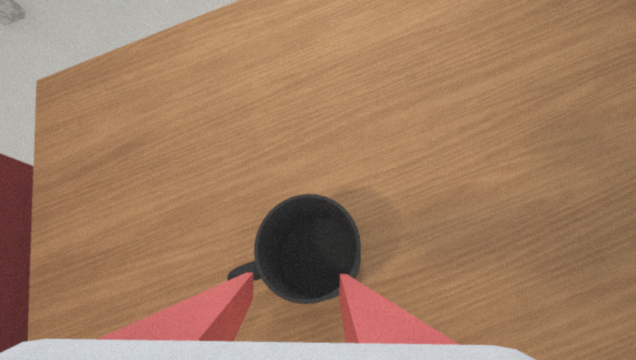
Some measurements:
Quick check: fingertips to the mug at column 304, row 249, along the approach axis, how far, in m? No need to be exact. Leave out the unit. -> 0.16
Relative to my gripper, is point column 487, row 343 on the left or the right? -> right
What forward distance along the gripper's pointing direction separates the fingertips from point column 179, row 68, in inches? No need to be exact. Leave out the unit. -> 11
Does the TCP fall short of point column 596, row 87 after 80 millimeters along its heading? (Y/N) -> Y.
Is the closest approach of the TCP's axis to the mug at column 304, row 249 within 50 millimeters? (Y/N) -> Y.
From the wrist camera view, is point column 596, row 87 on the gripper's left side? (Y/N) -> N.
